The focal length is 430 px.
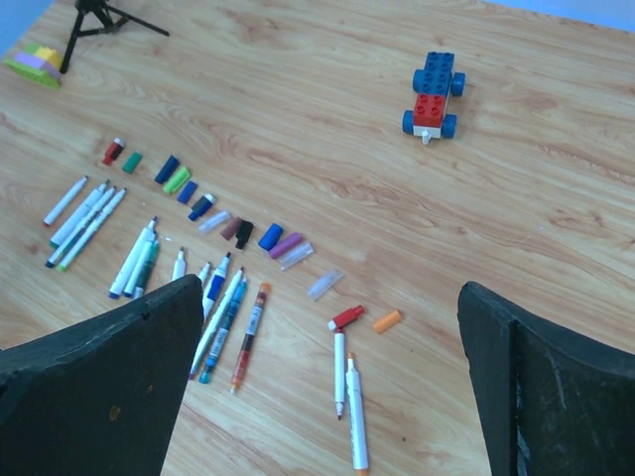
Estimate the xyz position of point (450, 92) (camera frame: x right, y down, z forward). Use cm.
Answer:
(16.6, -18.0, 51.5)

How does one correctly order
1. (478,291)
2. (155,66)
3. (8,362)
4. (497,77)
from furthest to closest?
(155,66)
(497,77)
(478,291)
(8,362)

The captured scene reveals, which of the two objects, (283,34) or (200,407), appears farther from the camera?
(283,34)

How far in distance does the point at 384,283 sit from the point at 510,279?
130 millimetres

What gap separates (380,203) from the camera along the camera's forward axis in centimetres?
49.4

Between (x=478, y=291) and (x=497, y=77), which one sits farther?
(x=497, y=77)

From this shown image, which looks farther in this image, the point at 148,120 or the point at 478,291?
the point at 148,120

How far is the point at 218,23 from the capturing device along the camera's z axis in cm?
68.2

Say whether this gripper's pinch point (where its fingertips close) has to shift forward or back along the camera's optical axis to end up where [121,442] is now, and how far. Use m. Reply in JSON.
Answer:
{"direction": "back", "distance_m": 0.050}

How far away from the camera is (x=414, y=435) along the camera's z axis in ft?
1.291

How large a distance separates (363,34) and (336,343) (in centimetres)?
43.5

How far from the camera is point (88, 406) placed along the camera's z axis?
8.7 centimetres

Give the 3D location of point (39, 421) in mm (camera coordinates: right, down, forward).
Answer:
(-46, 31, 73)

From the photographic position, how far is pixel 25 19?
83.7 cm

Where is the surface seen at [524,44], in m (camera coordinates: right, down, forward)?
(0.269, -0.252, 0.531)

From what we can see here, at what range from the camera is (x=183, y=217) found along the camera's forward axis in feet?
1.815

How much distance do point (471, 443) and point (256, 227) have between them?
0.326 m

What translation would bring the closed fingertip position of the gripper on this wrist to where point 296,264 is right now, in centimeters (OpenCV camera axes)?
(-2.8, 1.3, 34.1)

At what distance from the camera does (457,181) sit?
18.93 inches

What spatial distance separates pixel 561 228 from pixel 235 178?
1.277ft

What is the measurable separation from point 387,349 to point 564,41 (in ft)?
1.470

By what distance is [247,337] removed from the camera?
463mm

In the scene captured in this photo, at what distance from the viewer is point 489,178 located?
0.473m

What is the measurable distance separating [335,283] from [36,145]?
0.525 meters

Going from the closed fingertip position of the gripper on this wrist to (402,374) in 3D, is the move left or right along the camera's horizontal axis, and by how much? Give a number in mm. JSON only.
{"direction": "right", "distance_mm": 80}

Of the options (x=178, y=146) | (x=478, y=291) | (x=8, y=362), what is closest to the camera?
(x=8, y=362)

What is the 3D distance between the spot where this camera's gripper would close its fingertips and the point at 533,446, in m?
0.080
